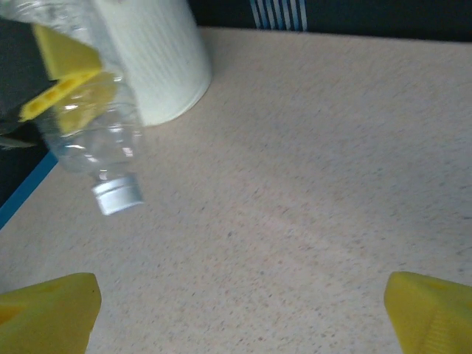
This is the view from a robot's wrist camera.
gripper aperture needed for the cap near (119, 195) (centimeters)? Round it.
Approx. 3 centimeters
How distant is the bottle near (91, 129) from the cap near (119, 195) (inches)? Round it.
Approx. 2 inches
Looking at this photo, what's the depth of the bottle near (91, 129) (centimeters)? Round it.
Approx. 21 centimeters
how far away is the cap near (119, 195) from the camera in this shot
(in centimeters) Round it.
Approx. 21 centimeters
